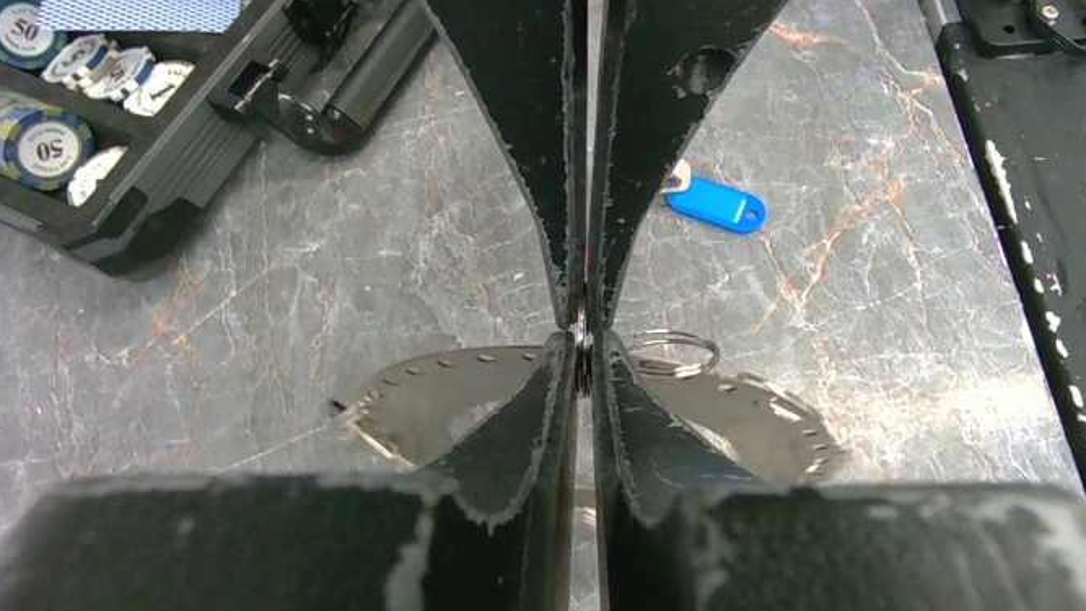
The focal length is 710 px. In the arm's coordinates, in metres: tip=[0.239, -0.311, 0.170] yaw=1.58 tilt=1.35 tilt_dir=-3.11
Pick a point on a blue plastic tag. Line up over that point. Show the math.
Blue plastic tag: pixel (717, 204)
Spot straight below the gripper: (583, 347)
Error right in the image ≈ 0.043 m
Error up in the image ≈ 0.126 m
Image right, in the arm's axes = (cos(yaw), sin(yaw)) = (cos(1.58), sin(1.58)) = (-0.009, 1.000)
Image up, in the arm's axes = (-sin(yaw), cos(yaw)) = (-1.000, -0.009)
Move = error right × image right + error up × image up = 0.043 × (-0.009, 1.000) + 0.126 × (-1.000, -0.009) = (-0.126, 0.042) m
Target = tip + move = (0.239, -0.311) + (-0.126, 0.042) = (0.113, -0.269) m
Distance to move = √((-0.126)² + 0.042²) = 0.133 m
Lined up before moving (within 0.02 m)? 0.133 ≥ 0.02, so no
